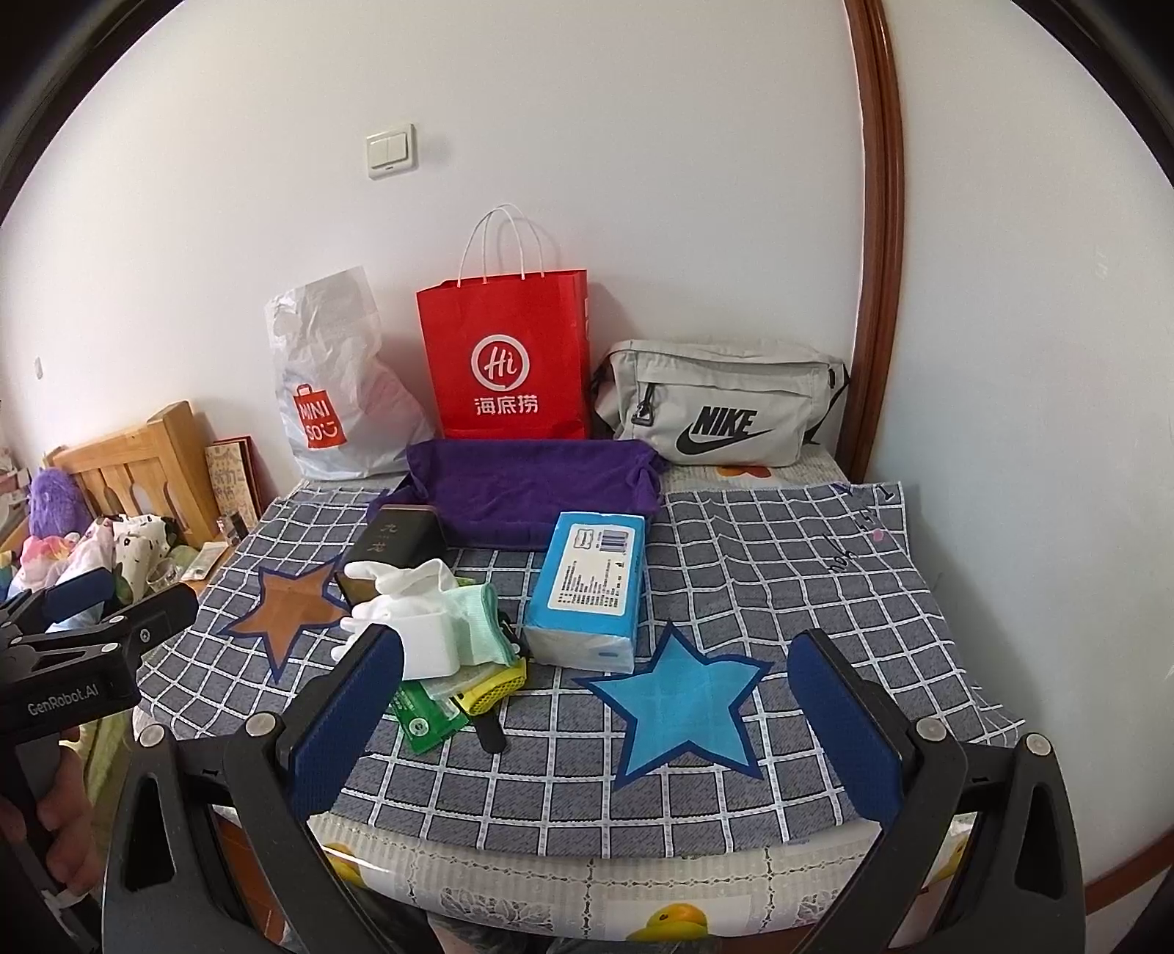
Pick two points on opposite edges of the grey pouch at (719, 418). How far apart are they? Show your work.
Real size ≈ 18.3 cm
Edges: (719, 466), (721, 343)
Apparent size = √((721 - 719)² + (466 - 343)²) = 123 px
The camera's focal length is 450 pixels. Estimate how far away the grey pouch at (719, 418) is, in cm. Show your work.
Depth = focal length · real size / apparent size = 450 · 18.3 / 123 = 67.0 cm
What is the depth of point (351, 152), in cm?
51.6
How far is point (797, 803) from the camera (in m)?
0.26
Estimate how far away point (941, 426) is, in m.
0.52
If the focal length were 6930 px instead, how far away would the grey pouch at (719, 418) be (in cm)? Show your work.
Depth = focal length · real size / apparent size = 6930 · 18.3 / 123 = 1031.0 cm
